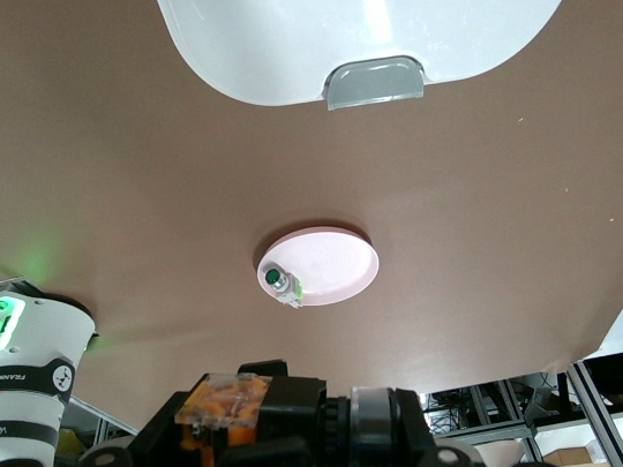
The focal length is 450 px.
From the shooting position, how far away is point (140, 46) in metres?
0.415

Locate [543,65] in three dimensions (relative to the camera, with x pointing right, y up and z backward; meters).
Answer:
(0.242, 0.175, -0.465)

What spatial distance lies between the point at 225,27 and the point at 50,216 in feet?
1.367

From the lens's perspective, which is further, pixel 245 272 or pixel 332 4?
pixel 245 272

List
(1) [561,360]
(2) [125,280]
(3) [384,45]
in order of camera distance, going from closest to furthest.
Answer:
(3) [384,45]
(2) [125,280]
(1) [561,360]

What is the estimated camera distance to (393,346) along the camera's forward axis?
3.039 ft

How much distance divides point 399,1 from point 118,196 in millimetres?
415

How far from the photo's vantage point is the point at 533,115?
513mm

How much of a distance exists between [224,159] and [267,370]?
0.378m

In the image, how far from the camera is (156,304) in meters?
0.724

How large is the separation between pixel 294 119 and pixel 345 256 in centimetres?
24.8

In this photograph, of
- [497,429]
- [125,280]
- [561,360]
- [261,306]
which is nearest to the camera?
[125,280]

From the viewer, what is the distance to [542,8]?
0.872 ft

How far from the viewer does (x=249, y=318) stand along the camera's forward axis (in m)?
0.783

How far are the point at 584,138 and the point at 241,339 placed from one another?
63.4cm

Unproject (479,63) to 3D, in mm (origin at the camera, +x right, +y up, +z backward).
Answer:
(108, 109, -289)

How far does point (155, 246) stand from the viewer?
61.8cm

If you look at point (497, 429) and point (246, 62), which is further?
point (497, 429)

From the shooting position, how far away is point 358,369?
0.994m

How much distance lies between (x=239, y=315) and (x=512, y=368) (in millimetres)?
724

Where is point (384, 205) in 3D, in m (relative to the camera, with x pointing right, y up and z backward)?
(0.098, 0.037, -0.602)

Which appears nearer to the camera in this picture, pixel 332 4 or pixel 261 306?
pixel 332 4

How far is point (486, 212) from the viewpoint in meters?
0.633
